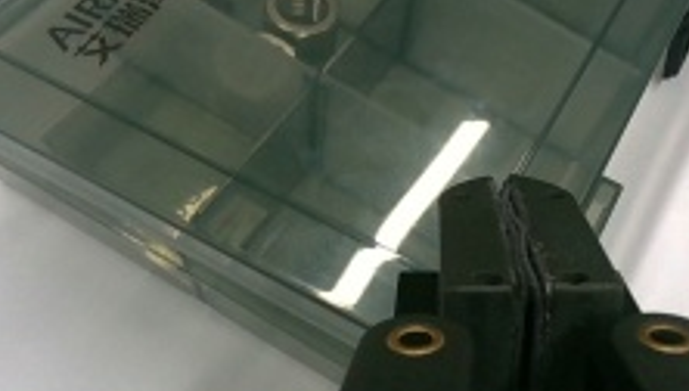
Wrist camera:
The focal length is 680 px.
The camera is separated from point (631, 178) by 7.8 inches.
The camera is separated from point (141, 203) by 5.5 inches.
The camera is separated from point (460, 364) by 2.8 inches.
The camera is separated from point (544, 308) by 3.2 inches.
The camera is separated from point (7, 144) by 5.6 inches.
The camera is separated from point (473, 4) by 6.9 inches.
